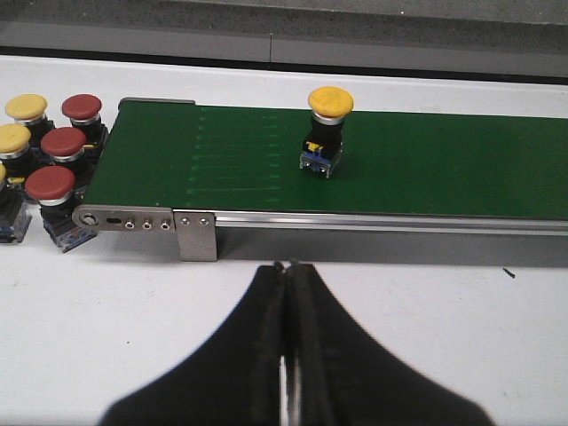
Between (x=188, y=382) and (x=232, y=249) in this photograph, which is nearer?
(x=188, y=382)

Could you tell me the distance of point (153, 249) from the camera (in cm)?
41.6

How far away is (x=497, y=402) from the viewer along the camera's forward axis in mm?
339

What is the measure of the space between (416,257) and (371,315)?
0.083m

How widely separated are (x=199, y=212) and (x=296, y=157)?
0.362 ft

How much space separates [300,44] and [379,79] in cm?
12.9

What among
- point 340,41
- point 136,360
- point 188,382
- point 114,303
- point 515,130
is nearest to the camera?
point 188,382

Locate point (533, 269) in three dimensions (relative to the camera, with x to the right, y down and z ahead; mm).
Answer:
(243, 74, 429)

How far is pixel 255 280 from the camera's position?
108 mm

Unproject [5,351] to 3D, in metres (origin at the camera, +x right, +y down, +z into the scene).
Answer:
(-0.217, 0.123, 0.341)

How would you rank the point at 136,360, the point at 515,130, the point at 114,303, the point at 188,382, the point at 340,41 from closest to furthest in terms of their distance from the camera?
the point at 188,382 → the point at 136,360 → the point at 114,303 → the point at 515,130 → the point at 340,41

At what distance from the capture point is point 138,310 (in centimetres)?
37.2

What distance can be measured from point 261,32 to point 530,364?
50.4 cm

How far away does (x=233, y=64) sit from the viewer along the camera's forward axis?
0.655m

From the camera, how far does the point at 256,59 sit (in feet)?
2.134

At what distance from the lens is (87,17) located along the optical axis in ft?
1.965

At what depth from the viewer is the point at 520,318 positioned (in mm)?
391

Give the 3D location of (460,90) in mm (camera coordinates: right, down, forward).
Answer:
(258, -152, 645)

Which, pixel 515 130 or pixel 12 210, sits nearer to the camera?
pixel 12 210

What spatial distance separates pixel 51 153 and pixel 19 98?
0.315ft

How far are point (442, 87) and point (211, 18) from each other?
347 millimetres

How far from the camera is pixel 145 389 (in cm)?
6.1
